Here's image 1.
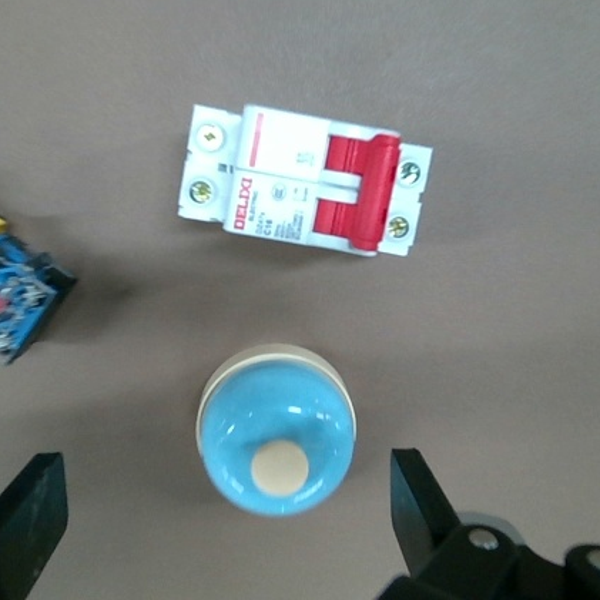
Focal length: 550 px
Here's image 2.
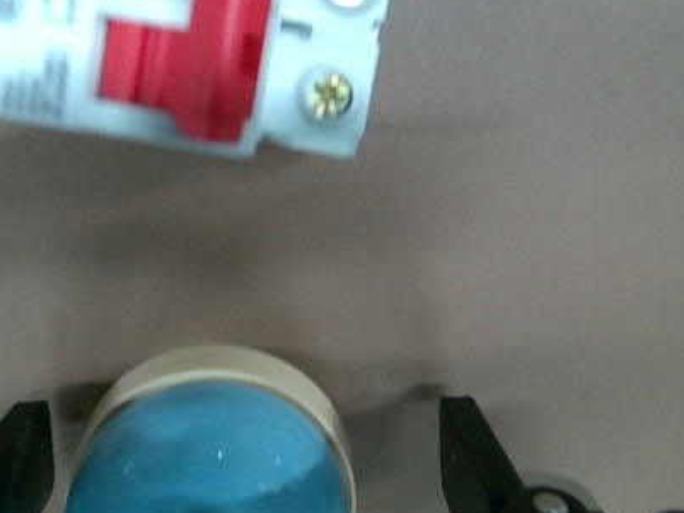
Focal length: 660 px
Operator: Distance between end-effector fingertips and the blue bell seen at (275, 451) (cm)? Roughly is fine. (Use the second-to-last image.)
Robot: 3 cm
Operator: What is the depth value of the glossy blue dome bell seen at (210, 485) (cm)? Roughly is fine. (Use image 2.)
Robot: 12 cm
